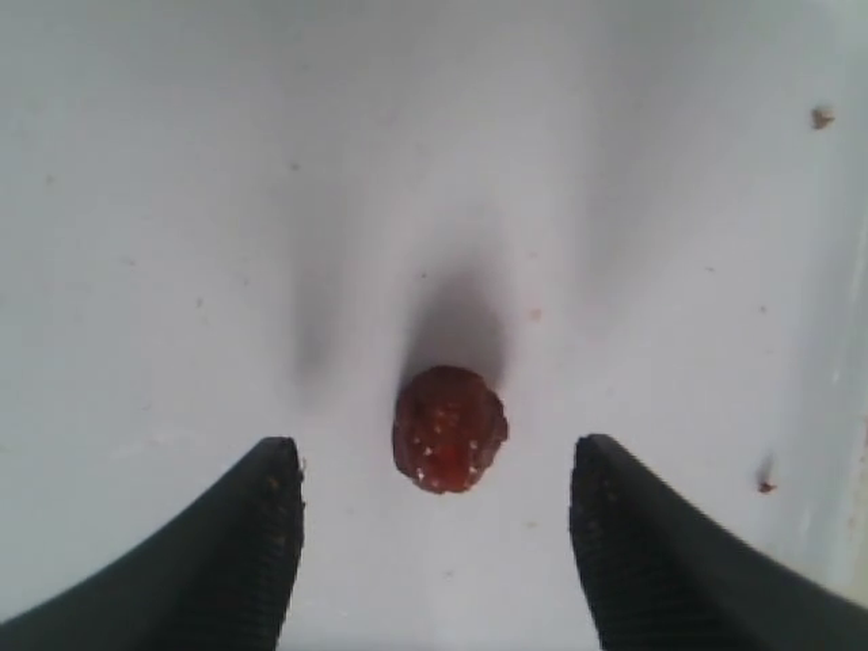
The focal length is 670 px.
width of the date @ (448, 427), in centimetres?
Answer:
Roughly 2.2 cm.
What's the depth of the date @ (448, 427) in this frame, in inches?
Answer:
Roughly 4.8 in.
